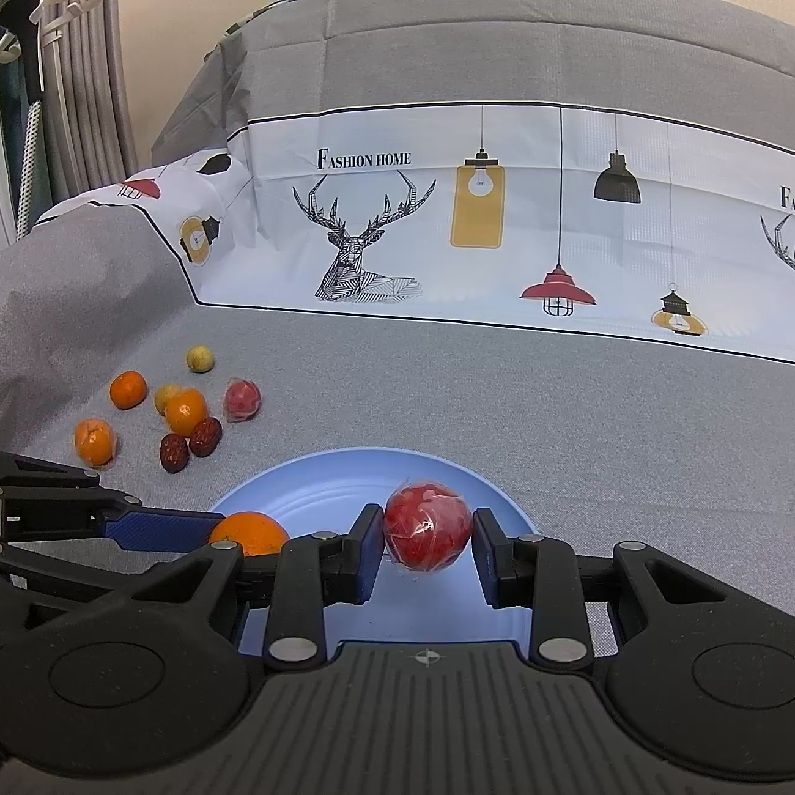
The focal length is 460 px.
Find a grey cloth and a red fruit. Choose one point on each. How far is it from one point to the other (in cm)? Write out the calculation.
Grey cloth: at (781, 479), depth: about 26.5 cm
Red fruit: at (427, 520), depth: about 13.5 cm
Gap across the image: about 26.5 cm
Depth gap = 26.5 - 13.5 = 13.0 cm
Straight-line distance = sqrt(gap across the image^2 + depth gap^2) = sqrt(26.5^2 + 13.0^2) = 29.5 cm
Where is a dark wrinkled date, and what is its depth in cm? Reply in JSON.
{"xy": [207, 434], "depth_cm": 31.5}
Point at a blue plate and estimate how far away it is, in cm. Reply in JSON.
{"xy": [322, 490], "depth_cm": 27.4}
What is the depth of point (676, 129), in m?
0.423
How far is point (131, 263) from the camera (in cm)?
39.8
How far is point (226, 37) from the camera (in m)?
0.508
